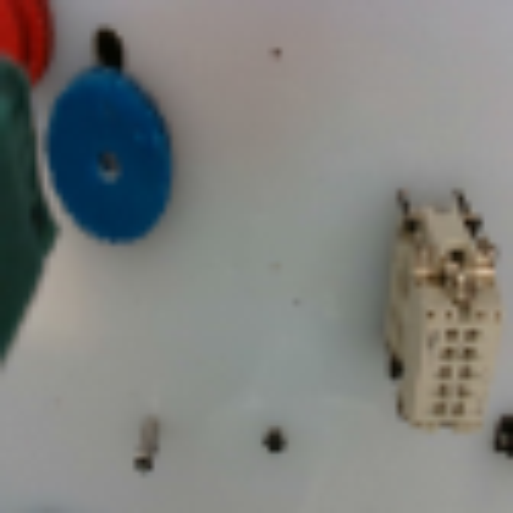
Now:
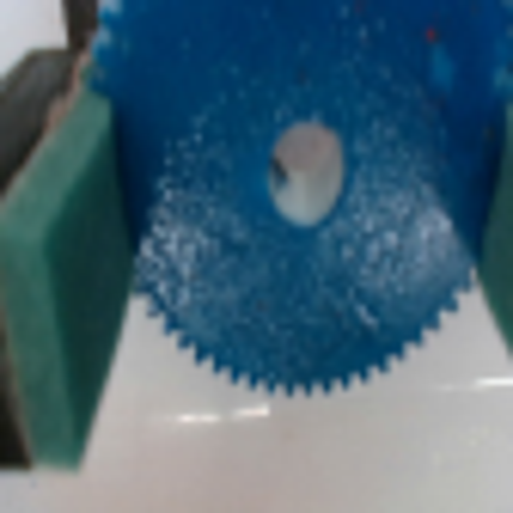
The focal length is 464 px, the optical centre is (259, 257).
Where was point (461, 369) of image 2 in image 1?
out of view
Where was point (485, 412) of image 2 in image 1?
out of view
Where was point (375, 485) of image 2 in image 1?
out of view
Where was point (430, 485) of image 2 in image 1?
out of view
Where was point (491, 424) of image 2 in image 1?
out of view
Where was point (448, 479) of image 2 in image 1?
out of view
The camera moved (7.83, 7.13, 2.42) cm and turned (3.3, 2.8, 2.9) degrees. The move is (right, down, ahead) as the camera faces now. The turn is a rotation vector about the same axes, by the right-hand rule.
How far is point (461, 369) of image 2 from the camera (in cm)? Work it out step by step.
Same point in image 1: out of view, so can't triangulate
Depth: about 35.3 cm
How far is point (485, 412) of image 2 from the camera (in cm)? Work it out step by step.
Same point in image 1: out of view, so can't triangulate
Depth: about 36.5 cm
